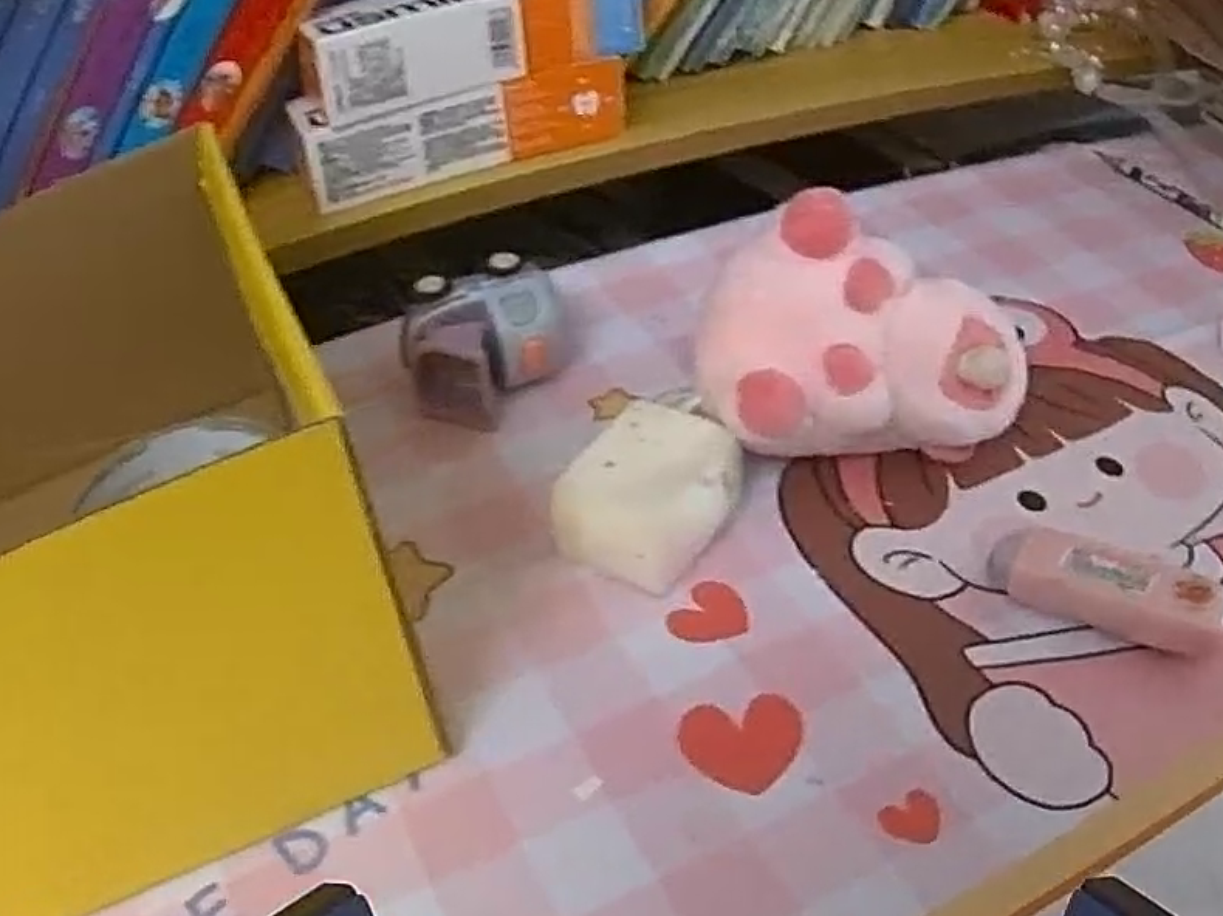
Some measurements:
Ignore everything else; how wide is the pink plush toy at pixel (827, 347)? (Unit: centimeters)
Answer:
Around 10 cm, I'd say.
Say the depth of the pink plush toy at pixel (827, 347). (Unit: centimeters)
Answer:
Estimated at 35 cm.
